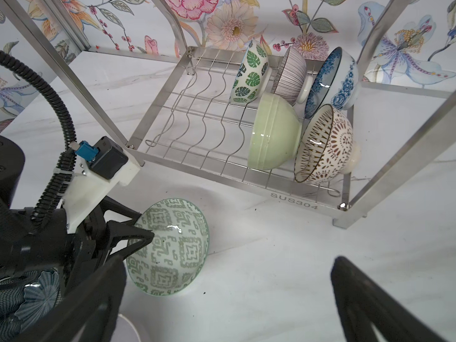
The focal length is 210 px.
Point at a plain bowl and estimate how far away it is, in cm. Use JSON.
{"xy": [277, 125], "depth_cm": 27.7}
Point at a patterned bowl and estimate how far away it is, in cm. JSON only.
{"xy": [164, 266], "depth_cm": 32.4}
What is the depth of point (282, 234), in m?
0.332
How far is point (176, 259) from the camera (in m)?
0.332
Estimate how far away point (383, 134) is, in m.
0.399
